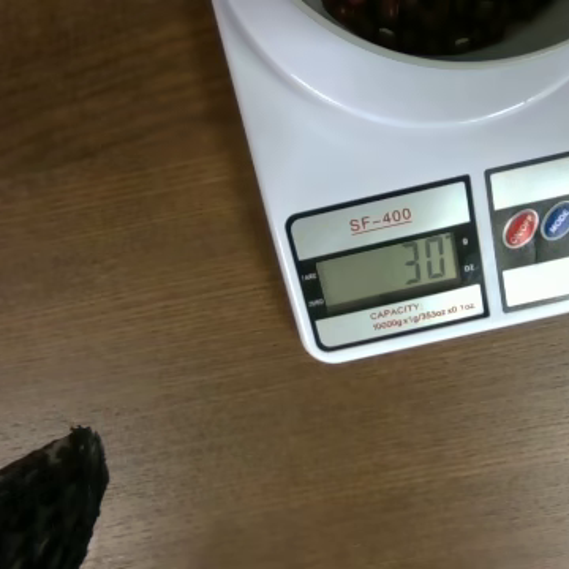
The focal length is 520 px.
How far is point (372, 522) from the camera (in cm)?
23.6
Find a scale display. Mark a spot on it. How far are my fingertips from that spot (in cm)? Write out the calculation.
Where the fingertips would meet: at (350, 467), depth ≈ 9.5 cm
Scale display: at (414, 263), depth ≈ 19.3 cm
Forward = object depth - fingertip depth = 19.3 - 9.5 = 9.8 cm
Right of the fingertips ≈ 2.3 cm
Down from the fingertips ≈ -4.2 cm
Distance = √(forward² + right² + down²) = √(9.8² + 2.3² + (-4.2)²) = 10.9 cm
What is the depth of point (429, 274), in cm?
19.5
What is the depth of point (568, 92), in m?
0.176
